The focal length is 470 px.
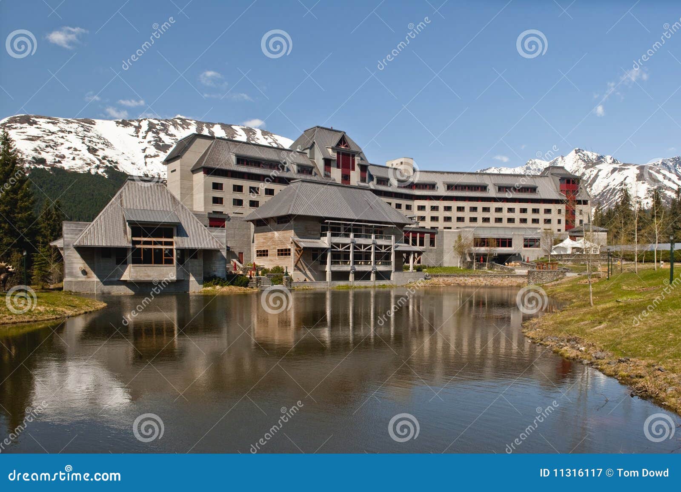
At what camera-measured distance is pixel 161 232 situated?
47.7 meters

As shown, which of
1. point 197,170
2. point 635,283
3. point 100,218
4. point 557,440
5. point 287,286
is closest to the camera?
point 557,440

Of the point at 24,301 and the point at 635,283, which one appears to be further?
the point at 635,283

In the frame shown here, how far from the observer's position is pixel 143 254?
46938mm

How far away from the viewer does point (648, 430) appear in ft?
38.3

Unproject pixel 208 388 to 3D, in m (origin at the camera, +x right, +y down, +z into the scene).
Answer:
(-4.08, 4.42, 14.60)

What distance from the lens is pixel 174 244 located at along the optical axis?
47.8 metres

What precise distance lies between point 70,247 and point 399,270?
4596 centimetres

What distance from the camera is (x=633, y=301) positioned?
83.4ft

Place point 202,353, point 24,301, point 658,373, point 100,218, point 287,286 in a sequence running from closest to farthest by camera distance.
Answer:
1. point 658,373
2. point 202,353
3. point 24,301
4. point 100,218
5. point 287,286

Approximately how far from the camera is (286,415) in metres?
12.4

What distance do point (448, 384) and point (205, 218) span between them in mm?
58395

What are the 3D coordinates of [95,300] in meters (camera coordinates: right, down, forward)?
(-18.98, 4.22, 36.50)

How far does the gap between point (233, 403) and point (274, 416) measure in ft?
5.32

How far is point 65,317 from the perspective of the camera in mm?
28922

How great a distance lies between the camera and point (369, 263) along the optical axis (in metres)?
68.8

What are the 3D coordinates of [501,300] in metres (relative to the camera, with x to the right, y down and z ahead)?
(15.97, 5.36, 46.69)

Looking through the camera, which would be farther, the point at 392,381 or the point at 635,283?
the point at 635,283

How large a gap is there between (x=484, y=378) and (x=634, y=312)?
11.4 metres

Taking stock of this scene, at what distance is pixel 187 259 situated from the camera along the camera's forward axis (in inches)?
1944

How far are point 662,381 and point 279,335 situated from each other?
52.4 feet

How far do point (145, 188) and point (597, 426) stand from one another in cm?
4940

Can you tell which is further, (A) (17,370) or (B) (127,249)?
(B) (127,249)
